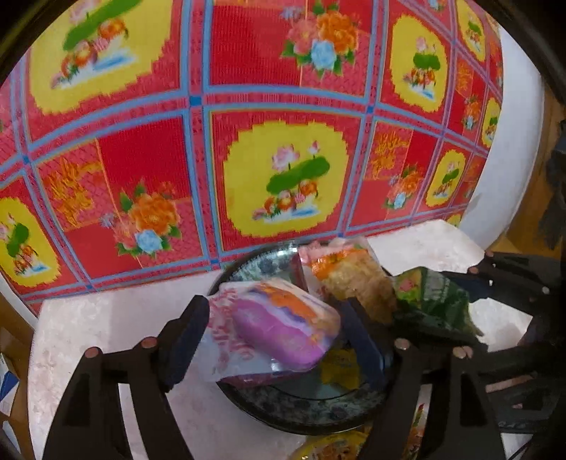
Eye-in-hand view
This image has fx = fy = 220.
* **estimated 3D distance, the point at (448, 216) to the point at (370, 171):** 310 mm.
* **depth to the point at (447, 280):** 86 mm.
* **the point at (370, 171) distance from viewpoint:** 202 mm.
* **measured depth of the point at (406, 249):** 242 mm.
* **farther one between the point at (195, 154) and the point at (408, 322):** The point at (195, 154).
